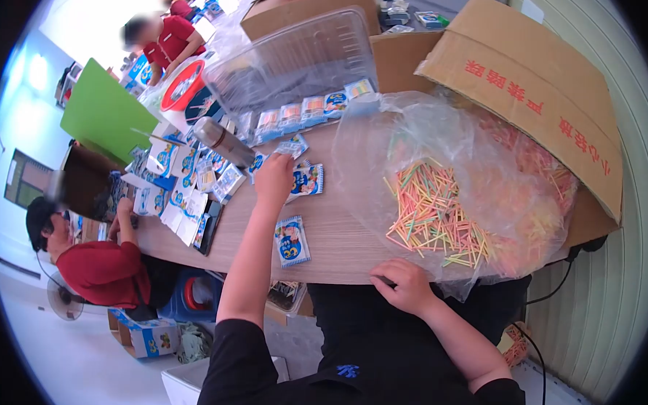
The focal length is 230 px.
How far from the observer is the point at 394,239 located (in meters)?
0.43

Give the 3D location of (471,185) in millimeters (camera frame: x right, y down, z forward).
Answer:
(222, -25, 284)

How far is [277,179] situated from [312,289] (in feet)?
0.99

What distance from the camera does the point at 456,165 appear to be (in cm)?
28.1

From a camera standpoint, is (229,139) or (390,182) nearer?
(390,182)

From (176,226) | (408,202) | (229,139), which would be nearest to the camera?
(408,202)

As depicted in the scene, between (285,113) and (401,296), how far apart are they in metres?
0.53

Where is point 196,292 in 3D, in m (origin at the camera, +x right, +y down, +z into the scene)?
(-0.869, 0.614, 1.255)

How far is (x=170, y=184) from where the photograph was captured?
71.9 centimetres

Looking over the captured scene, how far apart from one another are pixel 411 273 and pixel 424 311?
0.08 metres

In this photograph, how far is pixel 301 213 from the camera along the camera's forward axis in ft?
1.72

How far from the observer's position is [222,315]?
1.077ft

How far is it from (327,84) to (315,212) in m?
0.35

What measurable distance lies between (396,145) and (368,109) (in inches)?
4.12

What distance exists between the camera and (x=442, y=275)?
1.249ft

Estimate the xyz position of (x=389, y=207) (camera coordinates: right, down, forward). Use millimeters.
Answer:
(133, 11, 444)

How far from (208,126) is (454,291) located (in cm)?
63.5

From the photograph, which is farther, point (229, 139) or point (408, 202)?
point (229, 139)

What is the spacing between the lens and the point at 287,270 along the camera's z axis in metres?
0.50

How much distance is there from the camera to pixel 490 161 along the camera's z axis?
0.867ft

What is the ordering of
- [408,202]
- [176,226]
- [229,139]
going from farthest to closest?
1. [176,226]
2. [229,139]
3. [408,202]

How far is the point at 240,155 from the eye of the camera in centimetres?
57.8
